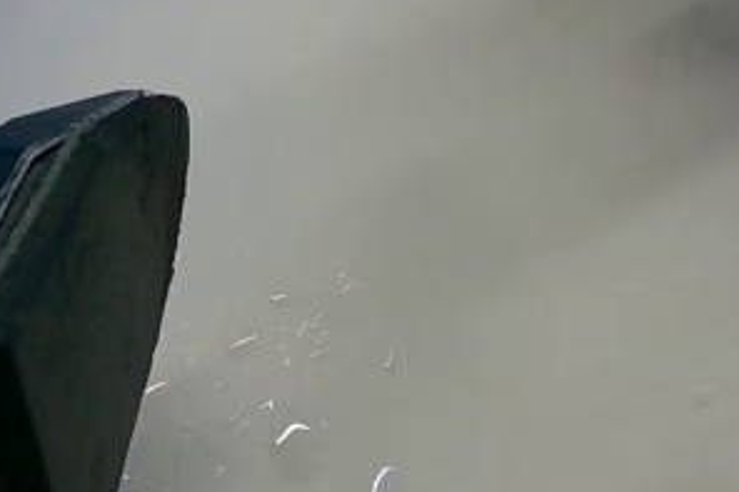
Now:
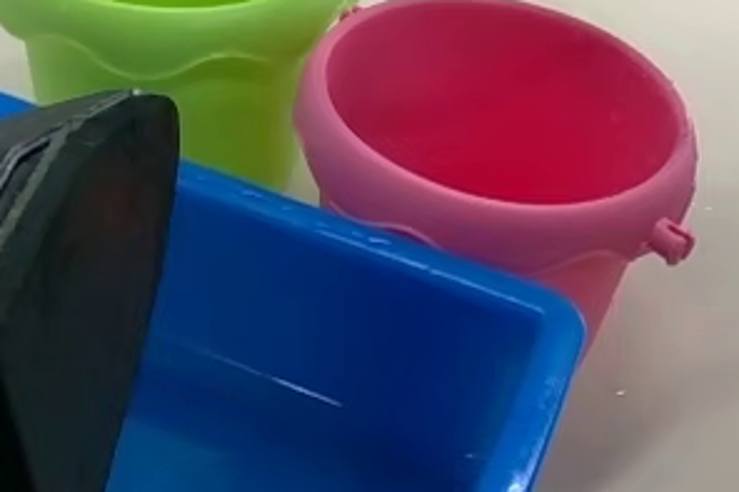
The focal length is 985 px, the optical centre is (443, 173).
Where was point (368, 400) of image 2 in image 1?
out of view
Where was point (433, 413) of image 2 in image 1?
out of view
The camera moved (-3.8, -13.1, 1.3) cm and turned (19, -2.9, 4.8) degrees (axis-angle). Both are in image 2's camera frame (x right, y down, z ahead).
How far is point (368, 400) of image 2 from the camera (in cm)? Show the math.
In image 1: out of view, so can't triangulate
Estimated depth ≈ 24.8 cm
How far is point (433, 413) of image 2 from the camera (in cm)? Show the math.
In image 1: out of view, so can't triangulate
Estimated depth ≈ 24.2 cm
